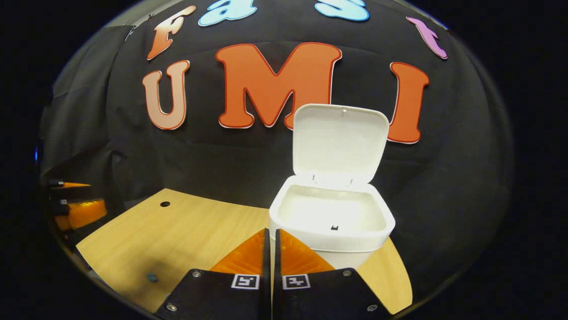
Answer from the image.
Input: Camera-to-white garbage bin at 331,242 range in inches? No need to be exact. Answer in a sentence.
Output: From the lens, the white garbage bin at 331,242 is about 8 inches away.
Input: Give the depth of the wooden desktop at 189,238 relative to the camera. Measure in inches. No need to be exact. Answer in a sentence.
Output: The wooden desktop at 189,238 sits 17 inches from the camera.
Input: Give an estimate of the distance between the wooden desktop at 189,238 and the white garbage bin at 331,242. Measure in inches. No need to be exact. Answer in a sentence.
Output: The wooden desktop at 189,238 and the white garbage bin at 331,242 are 19 inches apart.
Input: In terms of depth, which comes first from the camera: the surface at 281,133 or the surface at 317,232? Answer in a sentence.
Output: Out of the surface at 281,133 and the surface at 317,232, closest to the camera is the surface at 317,232.
Input: Kindly provide the distance between the surface at 153,92 and the surface at 175,244. Measure in inches. No need to be exact. Answer in a sentence.
Output: Measured point to point, the surface at 153,92 and the surface at 175,244 are 25 inches apart.
Input: Guess how far the surface at 289,264 is from the lens. Measure in inches. No need to be exact. Answer in a sentence.
Output: The surface at 289,264 appears at a camera distance of 3 inches.
Input: In this picture, how far from the camera is the surface at 175,244 in inches? No need to be exact. Answer in a sentence.
Output: From the lens, the surface at 175,244 is about 15 inches away.
Input: The surface at 188,132 and the surface at 234,268: distance in inches? No need to be exact. Answer in a sentence.
Output: The straight-line distance between the surface at 188,132 and the surface at 234,268 is 22 inches.
